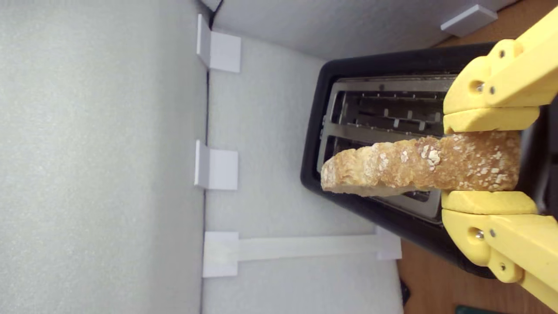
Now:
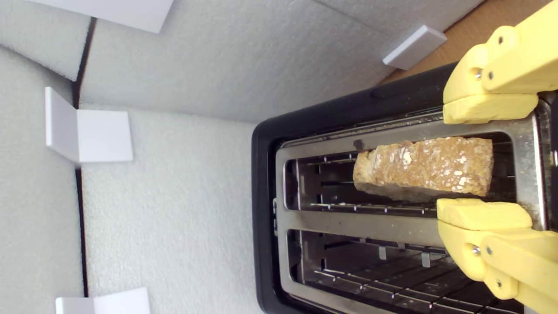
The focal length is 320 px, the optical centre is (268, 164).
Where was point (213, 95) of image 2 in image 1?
[301, 33]
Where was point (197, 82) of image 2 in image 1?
[291, 23]
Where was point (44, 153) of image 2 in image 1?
[195, 58]
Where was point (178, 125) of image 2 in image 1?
[271, 52]
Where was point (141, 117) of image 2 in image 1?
[249, 42]
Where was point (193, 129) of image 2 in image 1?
[281, 57]
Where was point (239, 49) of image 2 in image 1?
[325, 4]
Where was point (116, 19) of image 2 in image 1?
out of view
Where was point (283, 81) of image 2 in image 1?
[356, 30]
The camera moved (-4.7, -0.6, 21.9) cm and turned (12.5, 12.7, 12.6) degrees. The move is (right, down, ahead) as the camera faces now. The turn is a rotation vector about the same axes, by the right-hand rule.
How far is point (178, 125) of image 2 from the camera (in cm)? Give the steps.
In image 1: (271, 52)
Lens distortion: small
Without the rotation = (271, 52) rotated by (-12.5, -12.7, -12.6) degrees = (184, 133)
Parallax in y = 133 − 125 = 8 px, too small to triangulate
Estimated depth ≈ 51.4 cm
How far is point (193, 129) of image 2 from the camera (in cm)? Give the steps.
In image 1: (281, 57)
Lens distortion: small
Without the rotation = (281, 57) rotated by (-12.5, -12.7, -12.6) degrees = (195, 136)
Parallax in y = 136 − 129 = 7 px, too small to triangulate
Estimated depth ≈ 52.9 cm
